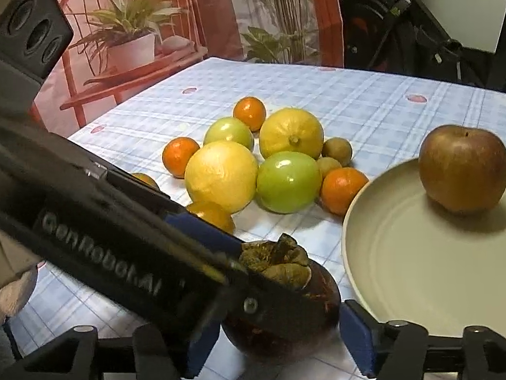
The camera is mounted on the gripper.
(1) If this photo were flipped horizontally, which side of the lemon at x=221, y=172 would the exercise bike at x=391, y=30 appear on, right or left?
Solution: left
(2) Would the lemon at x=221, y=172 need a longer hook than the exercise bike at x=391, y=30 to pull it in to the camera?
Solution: no
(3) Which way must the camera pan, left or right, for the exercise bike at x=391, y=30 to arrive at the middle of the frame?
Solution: right
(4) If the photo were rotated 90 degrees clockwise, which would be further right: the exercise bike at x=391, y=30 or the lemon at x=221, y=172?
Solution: the exercise bike
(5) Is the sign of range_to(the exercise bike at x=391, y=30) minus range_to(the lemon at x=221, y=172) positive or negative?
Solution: positive
